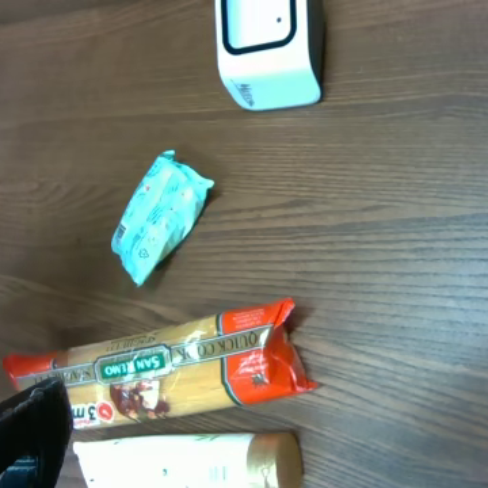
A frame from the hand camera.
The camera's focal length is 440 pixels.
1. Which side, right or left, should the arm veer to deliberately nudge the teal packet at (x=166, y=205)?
Left
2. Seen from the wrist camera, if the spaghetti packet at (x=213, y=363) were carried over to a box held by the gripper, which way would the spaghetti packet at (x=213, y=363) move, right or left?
Right
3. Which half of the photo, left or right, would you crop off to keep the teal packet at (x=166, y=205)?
Right
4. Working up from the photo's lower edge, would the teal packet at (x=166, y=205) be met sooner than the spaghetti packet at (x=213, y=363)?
No
